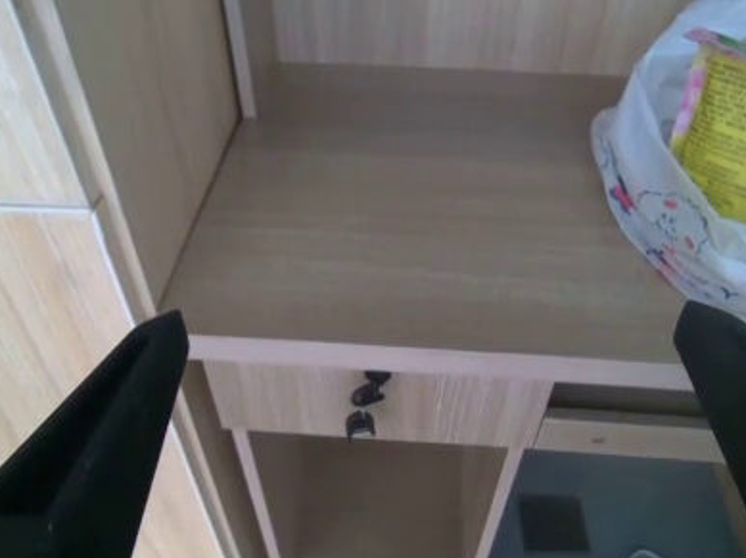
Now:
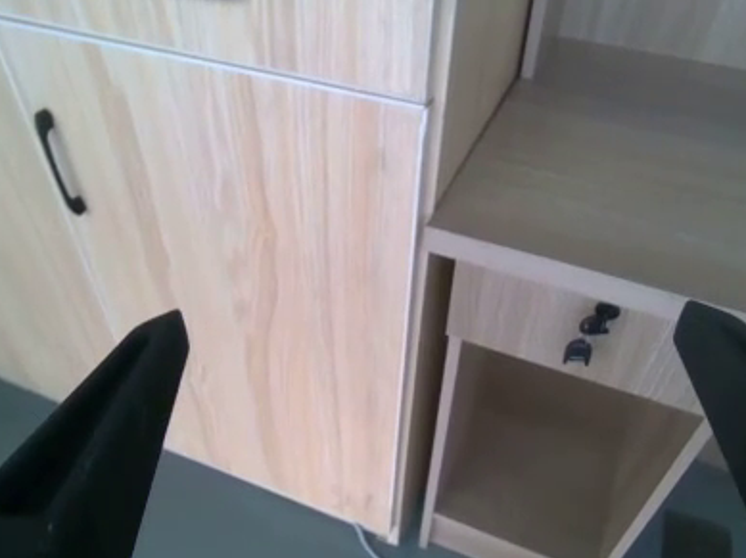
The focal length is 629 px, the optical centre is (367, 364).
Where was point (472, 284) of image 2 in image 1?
[230, 379]
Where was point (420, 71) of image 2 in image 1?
[67, 172]
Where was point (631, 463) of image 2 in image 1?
[468, 475]
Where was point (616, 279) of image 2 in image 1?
[373, 346]
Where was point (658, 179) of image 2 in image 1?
[402, 211]
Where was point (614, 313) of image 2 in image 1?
[385, 378]
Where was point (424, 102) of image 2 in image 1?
[88, 204]
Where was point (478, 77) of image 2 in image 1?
[170, 145]
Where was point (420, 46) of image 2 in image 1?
[54, 144]
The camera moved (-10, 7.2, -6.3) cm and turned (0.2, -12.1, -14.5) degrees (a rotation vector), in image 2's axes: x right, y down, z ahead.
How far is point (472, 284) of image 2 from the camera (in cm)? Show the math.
Match in image 1: (230, 379)
Lens distortion: small
With the camera's turn undone = (230, 379) rotated by (-0.2, 12.1, 14.5) degrees = (364, 363)
Disparity in x = 364 − 472 = -108 px
Pixels from centre = 364 − 367 = -3 px
Depth = (focal length × move right − pixels from centre × move ahead) ÷ disparity = (629 × (-10) − (-3) × (-6.3)) ÷ (-108) = (-6290 − 18.9) ÷ (-108) = -6308.9 ÷ (-108) = 58.4 cm
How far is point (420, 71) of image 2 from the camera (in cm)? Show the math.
Match in image 1: (67, 172)
Lens distortion: small
With the camera's turn undone = (67, 172) rotated by (-0.2, 12.1, 14.5) degrees = (268, 138)
Disparity in x = 268 − 420 = -152 px
Pixels from centre = 268 − 367 = -99 px
Depth = (focal length × move right − pixels from centre × move ahead) ÷ disparity = (629 × (-10) − (-99) × (-6.3)) ÷ (-152) = (-6290 − 623.7) ÷ (-152) = -6913.7 ÷ (-152) = 45.5 cm
